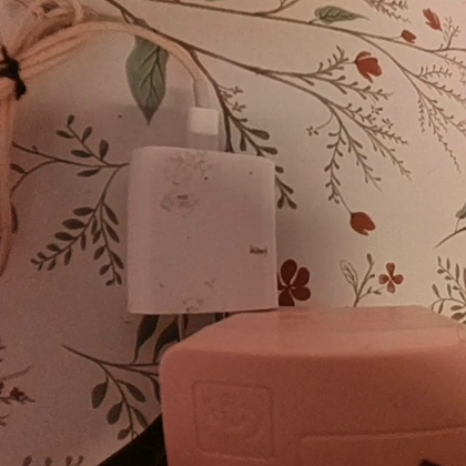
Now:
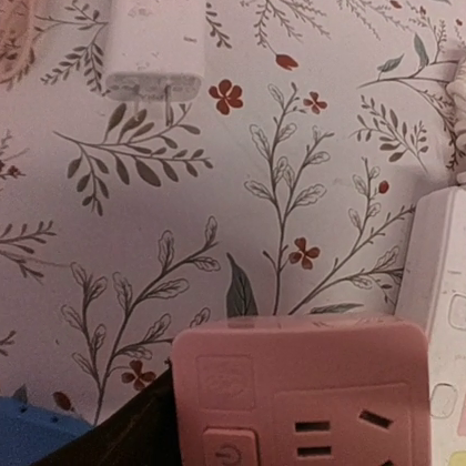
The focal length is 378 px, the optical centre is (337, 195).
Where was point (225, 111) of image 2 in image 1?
[289, 307]
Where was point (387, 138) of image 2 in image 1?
[458, 305]
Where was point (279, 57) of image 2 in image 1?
[354, 216]
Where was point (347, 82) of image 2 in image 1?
[426, 242]
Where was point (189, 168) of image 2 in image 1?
hidden
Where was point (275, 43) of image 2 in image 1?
[350, 195]
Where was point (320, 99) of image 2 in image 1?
[396, 272]
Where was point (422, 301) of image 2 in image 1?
out of view
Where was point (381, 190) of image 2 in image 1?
hidden
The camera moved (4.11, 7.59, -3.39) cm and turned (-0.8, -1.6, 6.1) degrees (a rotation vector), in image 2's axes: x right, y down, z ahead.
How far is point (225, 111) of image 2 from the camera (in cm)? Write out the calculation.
Match in image 1: (289, 307)
Lens distortion: too large to triangulate
Estimated depth ≈ 16.1 cm
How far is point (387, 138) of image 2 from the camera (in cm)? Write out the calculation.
Match in image 1: (458, 305)
Lens distortion: too large to triangulate
Estimated depth ≈ 20.5 cm
